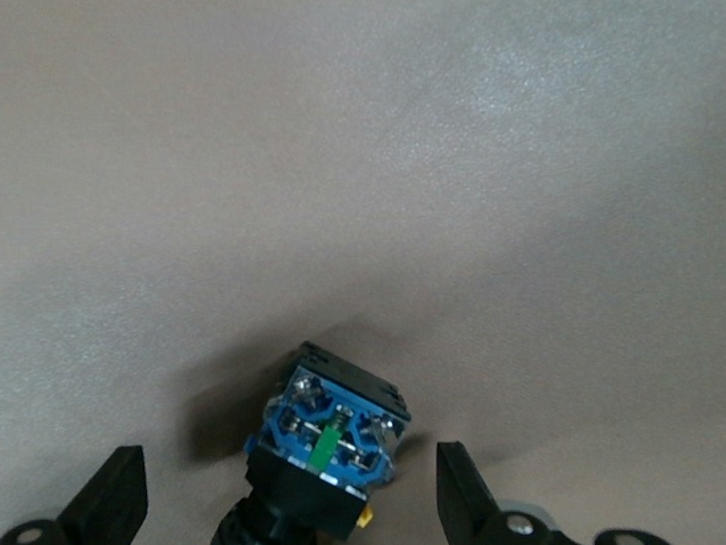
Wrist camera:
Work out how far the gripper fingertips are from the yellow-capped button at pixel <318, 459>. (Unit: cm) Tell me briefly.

From the end effector fingertips to the yellow-capped button at pixel <318, 459> it is 3.2 cm.

